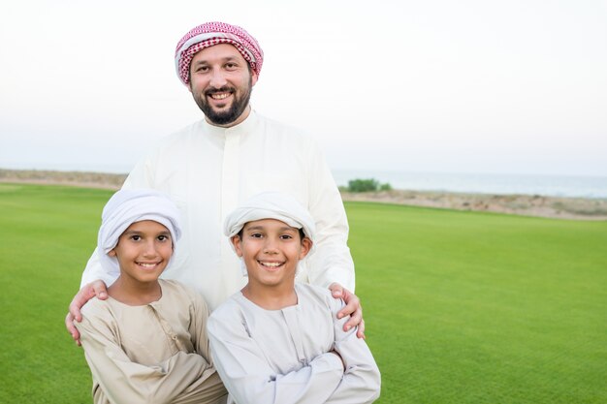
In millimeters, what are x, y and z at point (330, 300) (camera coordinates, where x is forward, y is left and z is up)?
(2160, -93, -343)

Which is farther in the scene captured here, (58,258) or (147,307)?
(58,258)

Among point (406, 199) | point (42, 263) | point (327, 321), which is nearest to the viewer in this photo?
point (327, 321)

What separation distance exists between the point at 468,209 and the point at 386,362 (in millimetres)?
14006

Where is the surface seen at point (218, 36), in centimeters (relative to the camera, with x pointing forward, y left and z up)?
(237, 32, 63)

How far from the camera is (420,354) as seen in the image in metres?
4.08

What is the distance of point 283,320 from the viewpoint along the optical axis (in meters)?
2.05

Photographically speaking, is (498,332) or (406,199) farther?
(406,199)

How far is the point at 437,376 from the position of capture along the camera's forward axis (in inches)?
145

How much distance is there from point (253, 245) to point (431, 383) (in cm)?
199

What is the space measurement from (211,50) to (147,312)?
1.01 m

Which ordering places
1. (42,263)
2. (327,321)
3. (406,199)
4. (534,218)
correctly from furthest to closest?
(406,199) > (534,218) > (42,263) > (327,321)

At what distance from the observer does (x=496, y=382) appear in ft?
12.1

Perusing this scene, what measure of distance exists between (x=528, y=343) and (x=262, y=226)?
10.3ft

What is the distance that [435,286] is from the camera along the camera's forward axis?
20.5 ft

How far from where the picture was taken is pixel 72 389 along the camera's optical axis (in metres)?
3.37

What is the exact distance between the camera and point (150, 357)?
216 cm

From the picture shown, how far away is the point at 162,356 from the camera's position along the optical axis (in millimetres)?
2178

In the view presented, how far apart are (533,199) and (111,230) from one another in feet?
65.5

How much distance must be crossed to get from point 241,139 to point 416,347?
2254 mm

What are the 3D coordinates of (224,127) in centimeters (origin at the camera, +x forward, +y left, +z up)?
(260, 33, 31)

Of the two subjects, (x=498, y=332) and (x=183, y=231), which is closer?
(x=183, y=231)

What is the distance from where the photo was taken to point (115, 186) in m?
28.7
